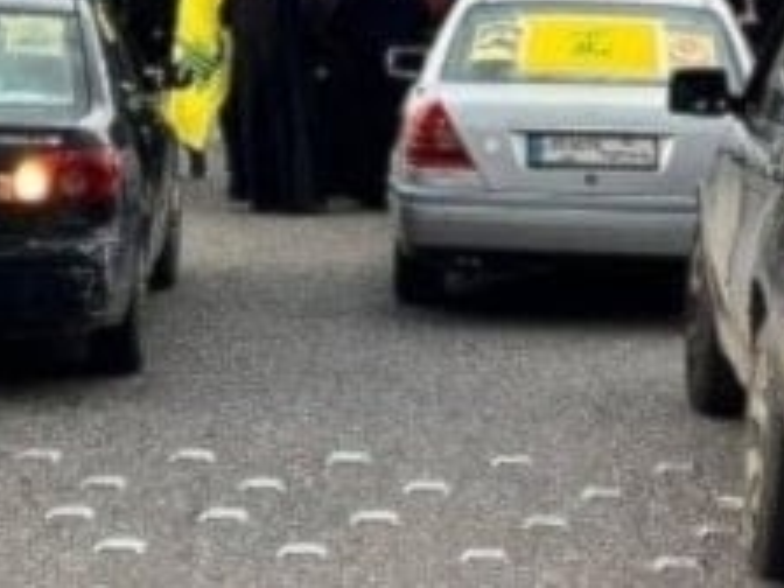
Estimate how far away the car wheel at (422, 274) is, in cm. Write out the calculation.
Opposite edges: (419, 252), (419, 305)
True size ≈ 22.8 cm
Size in the image = 305 − 252 = 53 px
Focal length ≈ 3610 px
Distance = focal length × true size ÷ size in the image = 3610 × 22.8 ÷ 53 = 1553.0 cm
